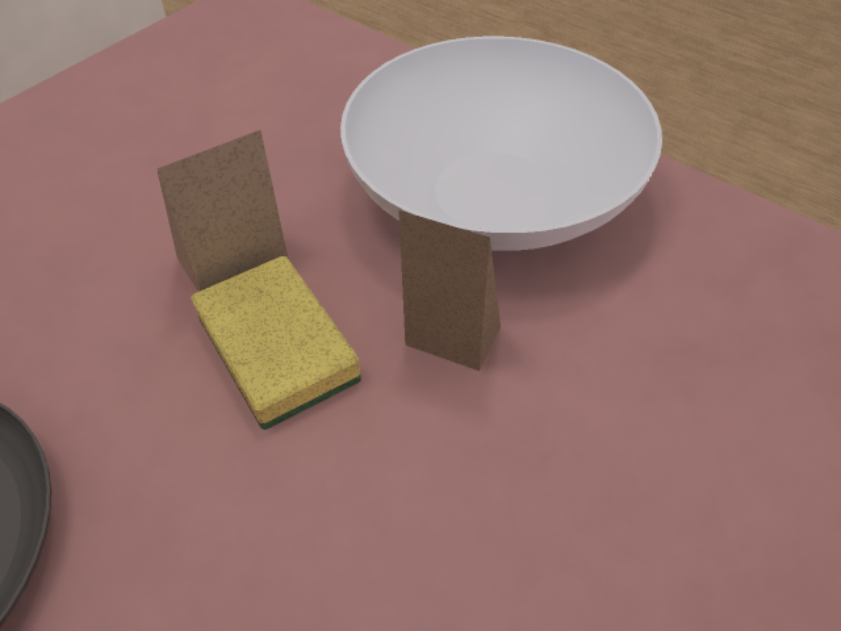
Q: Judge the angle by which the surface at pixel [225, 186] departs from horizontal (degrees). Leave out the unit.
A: 90
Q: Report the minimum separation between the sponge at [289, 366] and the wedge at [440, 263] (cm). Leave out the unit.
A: 3.7
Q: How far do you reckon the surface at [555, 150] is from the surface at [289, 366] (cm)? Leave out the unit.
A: 28.4
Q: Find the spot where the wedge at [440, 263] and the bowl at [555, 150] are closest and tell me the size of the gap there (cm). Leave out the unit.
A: 2.8
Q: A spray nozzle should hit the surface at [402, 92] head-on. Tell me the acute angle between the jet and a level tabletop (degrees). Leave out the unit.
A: 36
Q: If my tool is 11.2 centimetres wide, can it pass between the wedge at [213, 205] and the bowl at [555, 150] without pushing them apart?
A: no
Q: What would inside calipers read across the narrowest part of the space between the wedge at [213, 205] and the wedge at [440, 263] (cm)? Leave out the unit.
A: 10.5
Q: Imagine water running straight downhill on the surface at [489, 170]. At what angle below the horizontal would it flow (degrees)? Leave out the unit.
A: 0
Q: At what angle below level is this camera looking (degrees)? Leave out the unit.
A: 50
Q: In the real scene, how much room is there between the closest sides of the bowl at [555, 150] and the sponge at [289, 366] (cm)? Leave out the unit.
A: 7.0
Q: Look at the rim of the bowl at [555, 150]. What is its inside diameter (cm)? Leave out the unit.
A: 21.8
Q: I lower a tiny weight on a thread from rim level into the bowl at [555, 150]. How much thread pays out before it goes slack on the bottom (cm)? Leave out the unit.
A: 6.3
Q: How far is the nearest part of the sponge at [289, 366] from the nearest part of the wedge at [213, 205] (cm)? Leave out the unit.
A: 0.8
